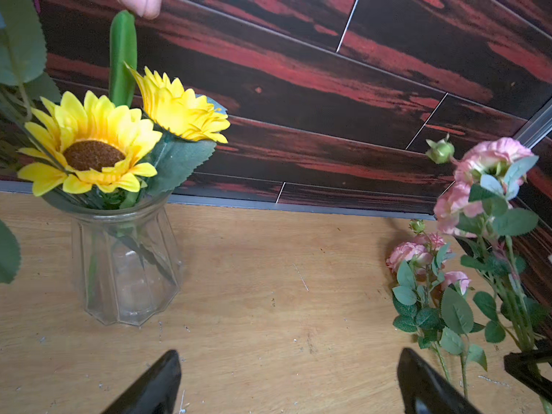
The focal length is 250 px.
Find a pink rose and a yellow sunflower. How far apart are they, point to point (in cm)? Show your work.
Pink rose: at (500, 152), depth ≈ 25.8 cm
Yellow sunflower: at (97, 137), depth ≈ 16.5 cm
Difference in the image plane ≈ 35.4 cm
Depth difference = 25.8 - 16.5 = 9.3 cm
Total distance = sqrt(difference in the image plane^2 + depth difference^2) = sqrt(35.4^2 + 9.3^2) = 36.6 cm
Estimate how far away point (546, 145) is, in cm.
51.9
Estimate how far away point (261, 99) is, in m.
0.358
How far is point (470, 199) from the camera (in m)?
0.251
